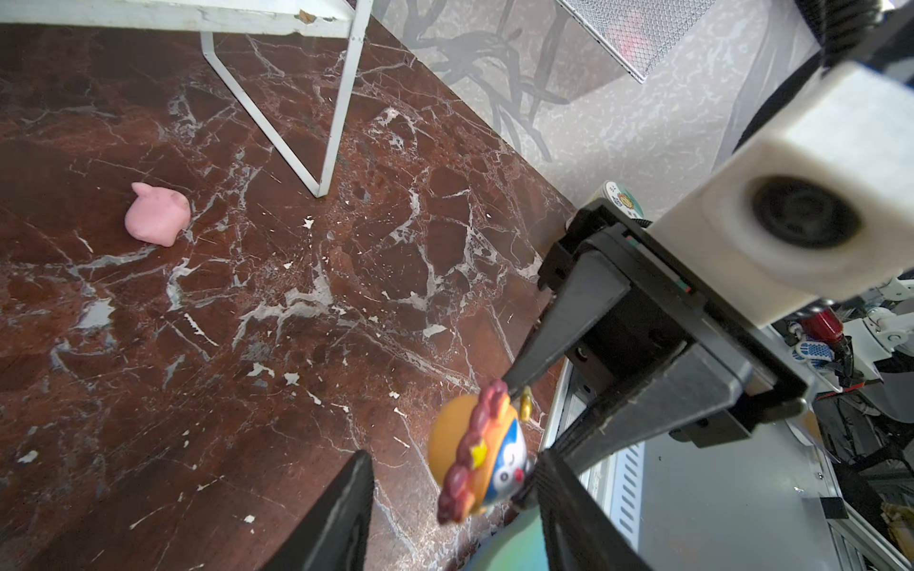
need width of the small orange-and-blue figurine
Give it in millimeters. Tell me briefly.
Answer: A grasp on the small orange-and-blue figurine requires a jaw opening of about 28 mm.
